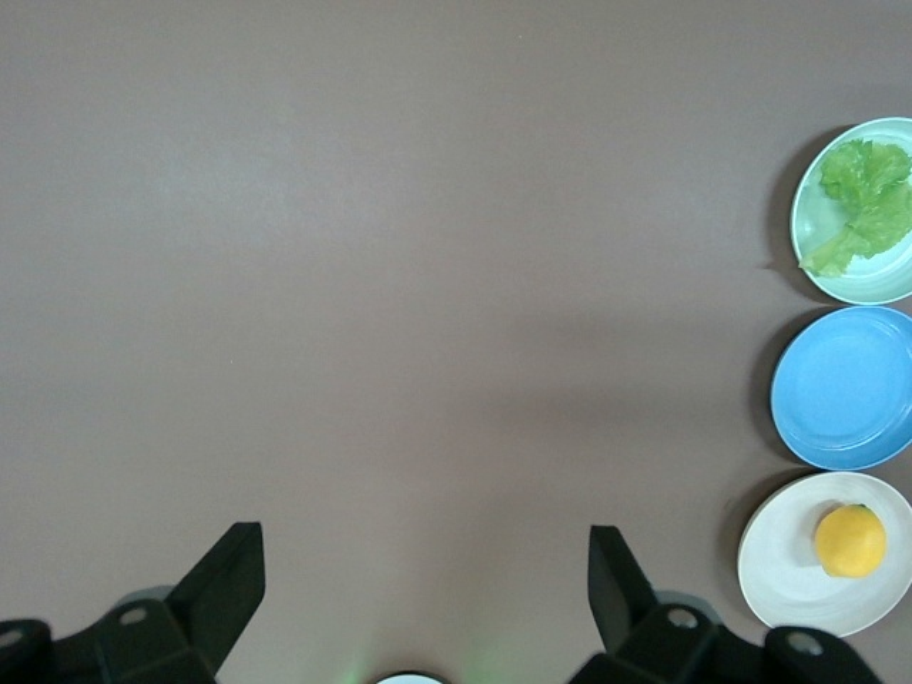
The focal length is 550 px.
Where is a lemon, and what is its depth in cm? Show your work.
Position in the image: (850, 542)
Edge pixels: (850, 505), (850, 577)
Apparent size = 577 − 505 = 72 px
Actual size ≈ 8.4 cm
Depth = focal length × actual size / apparent size = 550 × 8.4 / 72 = 64.2 cm
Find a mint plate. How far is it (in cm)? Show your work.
Position in the image: (857, 282)
Edge pixels: (850, 128), (850, 302)
Apparent size = 302 − 128 = 174 px
Actual size ≈ 18.8 cm
Depth = focal length × actual size / apparent size = 550 × 18.8 / 174 = 59.4 cm
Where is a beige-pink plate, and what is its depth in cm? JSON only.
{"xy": [784, 570], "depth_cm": 69.5}
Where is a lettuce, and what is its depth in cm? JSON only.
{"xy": [867, 200], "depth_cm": 60.3}
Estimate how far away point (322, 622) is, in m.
0.691
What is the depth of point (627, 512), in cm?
67.8
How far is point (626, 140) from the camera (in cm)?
59.6
